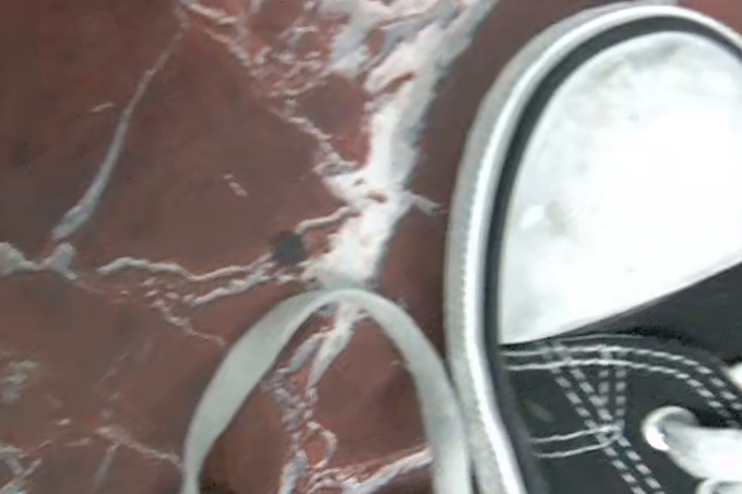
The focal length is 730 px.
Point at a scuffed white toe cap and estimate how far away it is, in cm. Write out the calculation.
Position in the image: (678, 175)
Opposite edges: (588, 61), (683, 287)
Size in the image = √((683 - 588)² + (287 - 61)²) = 245 px
Real size ≈ 4.4 cm
Distance from the camera = focal length · real size / size in the image = 730 · 4.4 / 245 = 13.1 cm
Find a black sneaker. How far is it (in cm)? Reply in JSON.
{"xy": [685, 374], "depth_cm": 14.1}
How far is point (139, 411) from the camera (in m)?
0.184
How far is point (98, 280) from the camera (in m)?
0.184
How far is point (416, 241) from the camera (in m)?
0.181
